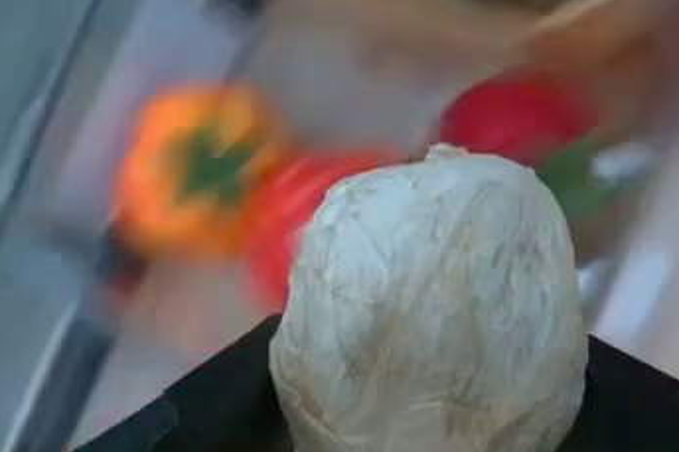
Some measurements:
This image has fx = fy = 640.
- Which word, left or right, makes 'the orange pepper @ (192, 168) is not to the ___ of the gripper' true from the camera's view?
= right
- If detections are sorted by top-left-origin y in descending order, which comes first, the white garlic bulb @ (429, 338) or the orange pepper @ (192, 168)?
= the white garlic bulb
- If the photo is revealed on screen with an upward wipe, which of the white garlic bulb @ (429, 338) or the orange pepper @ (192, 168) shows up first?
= the white garlic bulb
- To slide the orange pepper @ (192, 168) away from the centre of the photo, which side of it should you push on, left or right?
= right
